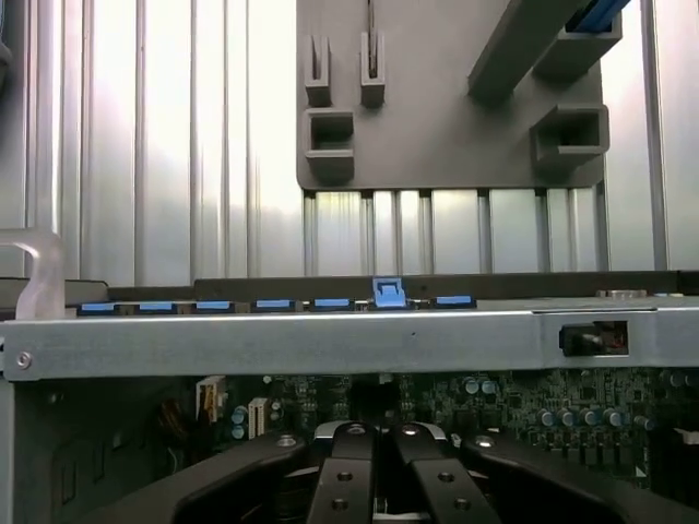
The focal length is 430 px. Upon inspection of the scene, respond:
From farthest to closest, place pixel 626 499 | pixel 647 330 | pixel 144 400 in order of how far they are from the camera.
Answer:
pixel 144 400 > pixel 647 330 > pixel 626 499

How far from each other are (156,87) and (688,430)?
41.2 cm

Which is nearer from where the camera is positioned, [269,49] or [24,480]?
[24,480]

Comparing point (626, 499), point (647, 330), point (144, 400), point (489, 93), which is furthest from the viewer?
point (489, 93)

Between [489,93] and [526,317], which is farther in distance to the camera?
[489,93]

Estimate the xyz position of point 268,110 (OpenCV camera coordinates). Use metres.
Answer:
(-0.057, -0.111, 0.304)

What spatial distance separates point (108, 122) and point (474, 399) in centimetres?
31.5

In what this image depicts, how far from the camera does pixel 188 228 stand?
30.0cm

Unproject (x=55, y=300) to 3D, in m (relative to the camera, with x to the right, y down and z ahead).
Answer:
(-0.110, 0.013, 0.160)

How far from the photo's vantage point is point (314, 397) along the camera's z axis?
272 mm

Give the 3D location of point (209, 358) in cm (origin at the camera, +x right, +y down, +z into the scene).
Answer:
(-4.0, 2.7, 12.5)

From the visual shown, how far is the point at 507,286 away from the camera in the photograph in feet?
0.905

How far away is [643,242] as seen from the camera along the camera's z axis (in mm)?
292

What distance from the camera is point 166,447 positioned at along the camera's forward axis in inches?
8.86

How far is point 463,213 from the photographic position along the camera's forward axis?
0.973 feet

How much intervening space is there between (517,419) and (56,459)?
0.790 feet

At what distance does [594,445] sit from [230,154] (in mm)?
305

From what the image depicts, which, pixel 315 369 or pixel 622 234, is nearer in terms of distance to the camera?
pixel 315 369

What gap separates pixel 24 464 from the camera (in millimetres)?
134

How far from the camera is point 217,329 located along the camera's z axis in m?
0.125

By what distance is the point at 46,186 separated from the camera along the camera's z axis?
0.302 metres

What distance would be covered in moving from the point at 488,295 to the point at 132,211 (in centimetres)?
25.0
